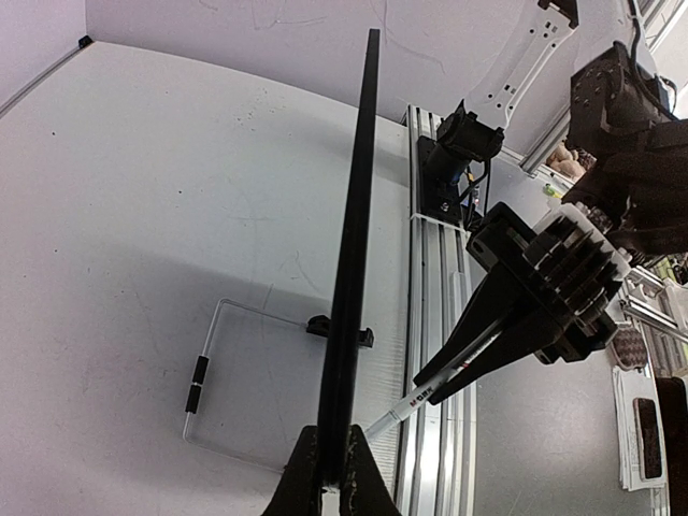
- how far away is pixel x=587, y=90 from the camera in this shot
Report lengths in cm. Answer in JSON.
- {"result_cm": 20}
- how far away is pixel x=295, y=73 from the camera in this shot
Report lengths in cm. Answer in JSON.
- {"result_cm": 67}
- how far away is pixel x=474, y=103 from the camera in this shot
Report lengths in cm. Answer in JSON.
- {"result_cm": 46}
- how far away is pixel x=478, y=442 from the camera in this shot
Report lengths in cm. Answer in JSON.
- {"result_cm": 36}
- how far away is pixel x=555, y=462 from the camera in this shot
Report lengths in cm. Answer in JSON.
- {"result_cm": 37}
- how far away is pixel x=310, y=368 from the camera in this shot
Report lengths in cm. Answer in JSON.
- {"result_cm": 36}
